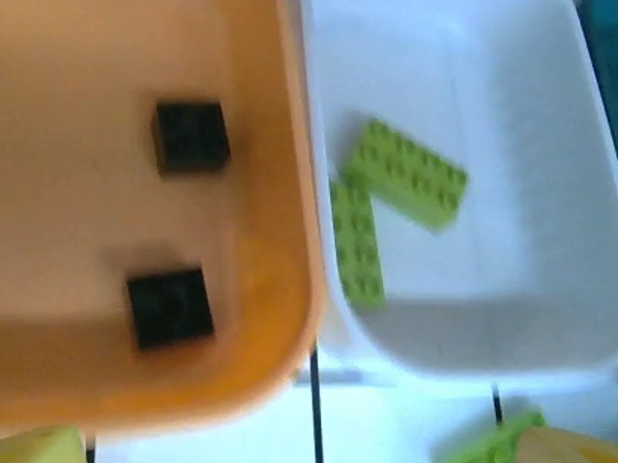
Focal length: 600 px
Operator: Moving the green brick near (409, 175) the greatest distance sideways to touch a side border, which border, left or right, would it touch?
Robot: left
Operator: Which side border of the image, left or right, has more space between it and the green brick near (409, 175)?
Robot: left
